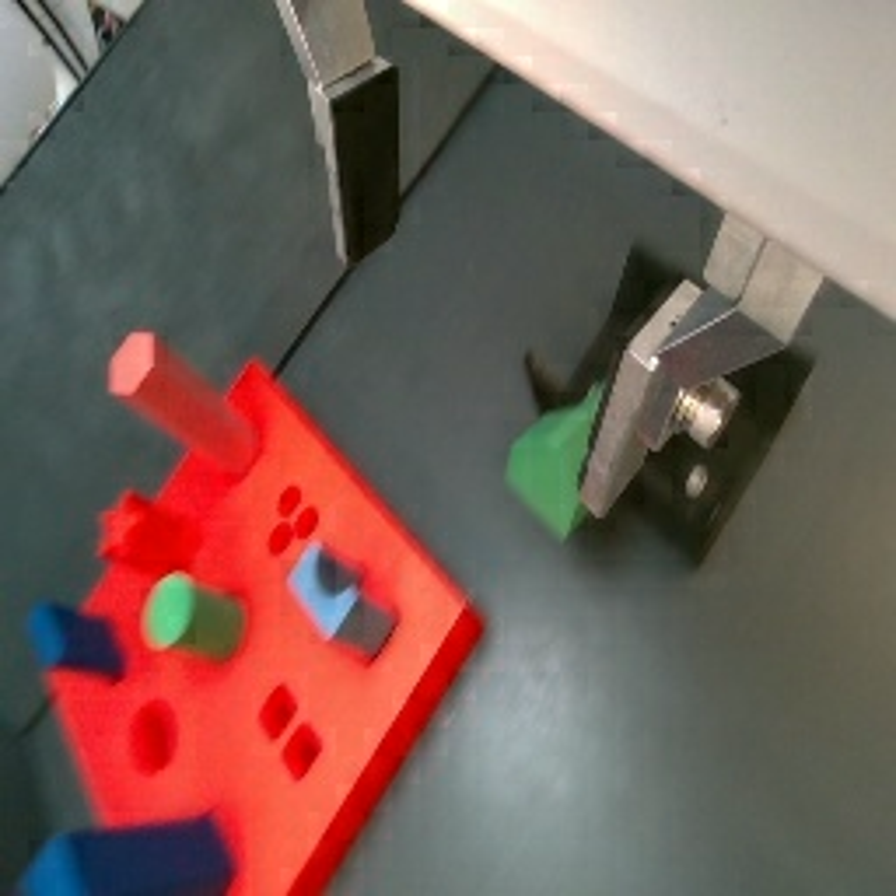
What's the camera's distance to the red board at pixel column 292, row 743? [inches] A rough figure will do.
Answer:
approx. 13 inches
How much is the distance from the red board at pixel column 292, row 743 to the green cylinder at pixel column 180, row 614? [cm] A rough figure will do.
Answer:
approx. 9 centimetres
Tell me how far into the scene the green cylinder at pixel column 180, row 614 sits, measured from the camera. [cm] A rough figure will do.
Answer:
approx. 31 centimetres
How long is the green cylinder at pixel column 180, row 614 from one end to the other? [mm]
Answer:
approx. 56 millimetres
